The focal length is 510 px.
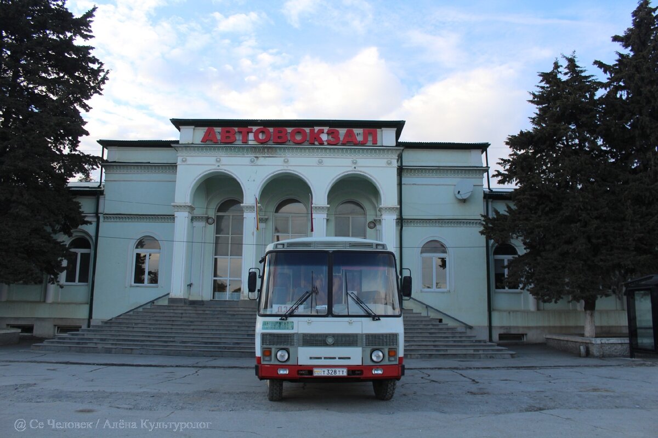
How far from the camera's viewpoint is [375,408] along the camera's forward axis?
26.8 ft

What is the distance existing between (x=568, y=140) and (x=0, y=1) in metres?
20.6

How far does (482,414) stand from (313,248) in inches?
147

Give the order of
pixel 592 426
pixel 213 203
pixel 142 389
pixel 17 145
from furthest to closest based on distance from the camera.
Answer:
1. pixel 213 203
2. pixel 17 145
3. pixel 142 389
4. pixel 592 426

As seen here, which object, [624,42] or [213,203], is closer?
[624,42]

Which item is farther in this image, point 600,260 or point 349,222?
point 349,222

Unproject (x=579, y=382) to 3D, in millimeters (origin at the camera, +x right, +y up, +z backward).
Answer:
(5616, -3664, -11352)

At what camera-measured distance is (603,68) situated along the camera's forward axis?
1778cm

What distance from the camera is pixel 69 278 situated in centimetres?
2252

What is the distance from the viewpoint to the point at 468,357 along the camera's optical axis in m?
16.2

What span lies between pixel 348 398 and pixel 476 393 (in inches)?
106

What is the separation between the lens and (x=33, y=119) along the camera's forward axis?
18031mm

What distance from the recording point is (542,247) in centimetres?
1759

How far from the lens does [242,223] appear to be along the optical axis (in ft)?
76.3

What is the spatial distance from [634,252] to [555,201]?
2862 millimetres

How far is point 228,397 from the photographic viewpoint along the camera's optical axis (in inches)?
362

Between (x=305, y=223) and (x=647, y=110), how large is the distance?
13.7 m

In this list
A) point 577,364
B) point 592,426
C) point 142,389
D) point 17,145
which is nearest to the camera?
point 592,426

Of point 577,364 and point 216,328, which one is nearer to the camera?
point 577,364

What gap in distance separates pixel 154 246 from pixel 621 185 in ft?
60.6

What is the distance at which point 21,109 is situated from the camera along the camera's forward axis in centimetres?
1806

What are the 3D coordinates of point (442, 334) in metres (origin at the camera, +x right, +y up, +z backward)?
(3.99, -4.05, -17.80)

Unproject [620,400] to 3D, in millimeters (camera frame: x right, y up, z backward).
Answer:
(5273, -3282, -9156)
